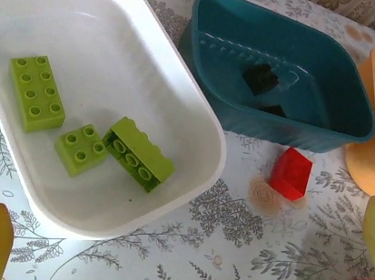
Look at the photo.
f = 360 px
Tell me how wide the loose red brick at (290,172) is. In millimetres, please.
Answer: 37 millimeters
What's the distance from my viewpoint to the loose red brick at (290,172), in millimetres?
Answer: 375 millimeters
